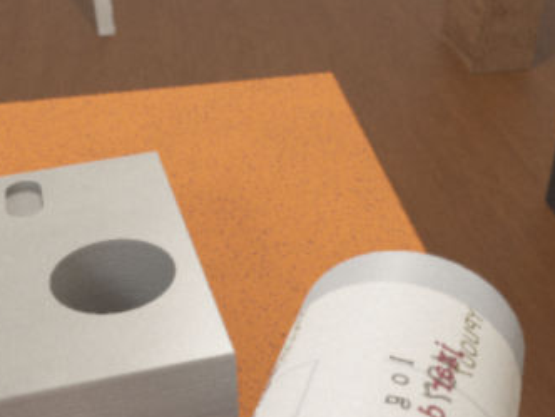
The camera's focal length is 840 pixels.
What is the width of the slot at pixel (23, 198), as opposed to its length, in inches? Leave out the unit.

0.5

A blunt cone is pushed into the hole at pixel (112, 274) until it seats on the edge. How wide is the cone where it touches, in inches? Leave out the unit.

1.6

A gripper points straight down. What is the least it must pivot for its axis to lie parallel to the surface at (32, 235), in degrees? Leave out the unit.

90

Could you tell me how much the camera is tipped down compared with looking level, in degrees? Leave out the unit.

32

